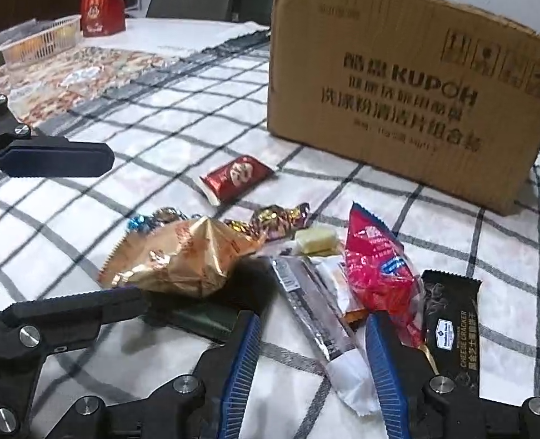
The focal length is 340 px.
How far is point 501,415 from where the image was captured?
0.060 meters

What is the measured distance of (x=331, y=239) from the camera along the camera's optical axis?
213 millimetres

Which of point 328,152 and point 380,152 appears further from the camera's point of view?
point 328,152

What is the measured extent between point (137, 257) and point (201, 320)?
0.153 ft

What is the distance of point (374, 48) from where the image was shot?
0.723ft

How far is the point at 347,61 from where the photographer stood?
0.238 meters

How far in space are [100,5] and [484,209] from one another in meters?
1.017

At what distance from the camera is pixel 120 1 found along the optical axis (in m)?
0.755

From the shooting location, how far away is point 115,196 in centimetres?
26.3

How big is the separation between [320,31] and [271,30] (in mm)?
44

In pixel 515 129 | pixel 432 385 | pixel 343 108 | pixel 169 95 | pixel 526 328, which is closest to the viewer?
pixel 432 385

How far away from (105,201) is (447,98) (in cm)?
27.5

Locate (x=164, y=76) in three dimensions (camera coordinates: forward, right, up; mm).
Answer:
(470, -164, 214)

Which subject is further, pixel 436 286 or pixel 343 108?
pixel 343 108

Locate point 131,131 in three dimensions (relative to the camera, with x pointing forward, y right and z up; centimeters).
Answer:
(34.4, -15.3, 9.5)

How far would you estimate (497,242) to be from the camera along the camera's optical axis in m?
0.224

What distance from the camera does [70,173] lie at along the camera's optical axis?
0.141m

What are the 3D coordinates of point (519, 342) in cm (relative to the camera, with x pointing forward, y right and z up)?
(16.1, 15.2, -7.7)

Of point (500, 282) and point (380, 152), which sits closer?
point (500, 282)

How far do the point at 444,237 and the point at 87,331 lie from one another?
9.09 inches

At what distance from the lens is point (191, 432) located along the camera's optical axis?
0.222ft

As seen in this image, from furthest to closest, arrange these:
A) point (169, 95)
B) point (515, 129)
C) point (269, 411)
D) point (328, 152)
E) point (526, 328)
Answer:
1. point (169, 95)
2. point (328, 152)
3. point (515, 129)
4. point (526, 328)
5. point (269, 411)

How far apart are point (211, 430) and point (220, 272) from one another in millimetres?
85
